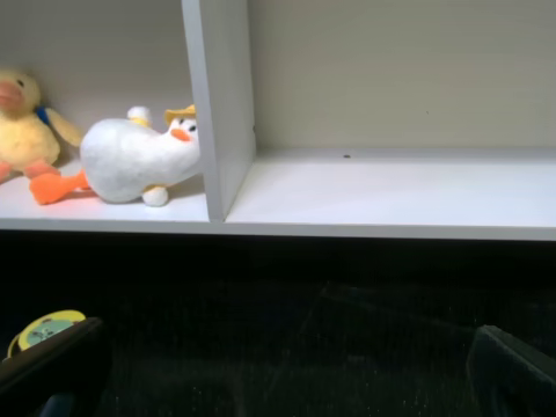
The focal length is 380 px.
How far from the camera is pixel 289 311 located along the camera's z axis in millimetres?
349

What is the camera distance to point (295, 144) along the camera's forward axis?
0.48 metres

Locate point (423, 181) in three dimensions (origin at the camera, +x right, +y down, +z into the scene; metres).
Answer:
(0.147, -0.027, 0.378)

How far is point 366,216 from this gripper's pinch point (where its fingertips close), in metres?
0.23

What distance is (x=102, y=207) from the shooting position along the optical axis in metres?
0.35

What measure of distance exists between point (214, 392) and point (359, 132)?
0.33 metres

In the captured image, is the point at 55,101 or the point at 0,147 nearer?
the point at 0,147

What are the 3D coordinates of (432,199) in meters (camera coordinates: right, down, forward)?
(0.141, -0.008, 0.339)

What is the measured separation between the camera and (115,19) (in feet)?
1.39

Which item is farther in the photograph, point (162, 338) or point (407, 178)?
point (407, 178)

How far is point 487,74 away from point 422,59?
0.250 feet

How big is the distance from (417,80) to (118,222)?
0.35 metres

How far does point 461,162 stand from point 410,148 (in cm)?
6.6

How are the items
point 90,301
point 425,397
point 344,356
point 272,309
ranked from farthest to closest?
1. point 90,301
2. point 272,309
3. point 344,356
4. point 425,397

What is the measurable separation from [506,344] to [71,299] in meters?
0.40

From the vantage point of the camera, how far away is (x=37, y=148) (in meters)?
0.42

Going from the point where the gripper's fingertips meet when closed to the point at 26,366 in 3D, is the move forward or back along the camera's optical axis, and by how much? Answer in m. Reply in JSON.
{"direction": "back", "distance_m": 0.027}

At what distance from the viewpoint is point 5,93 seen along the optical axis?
15.68 inches

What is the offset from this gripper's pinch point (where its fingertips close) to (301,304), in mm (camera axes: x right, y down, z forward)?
(19, 59, 257)

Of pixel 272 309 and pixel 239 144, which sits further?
pixel 239 144

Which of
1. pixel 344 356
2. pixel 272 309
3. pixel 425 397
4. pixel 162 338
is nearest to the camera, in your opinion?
pixel 425 397

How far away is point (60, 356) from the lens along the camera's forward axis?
3.06 inches

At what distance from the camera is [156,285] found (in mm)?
393

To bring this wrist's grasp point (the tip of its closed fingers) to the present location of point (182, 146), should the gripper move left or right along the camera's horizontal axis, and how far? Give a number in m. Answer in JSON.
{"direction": "left", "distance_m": 0.088}

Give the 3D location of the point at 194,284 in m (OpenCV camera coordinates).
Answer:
(-0.086, 0.078, 0.392)

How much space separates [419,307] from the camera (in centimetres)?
34.3

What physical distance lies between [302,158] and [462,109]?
19.7 cm
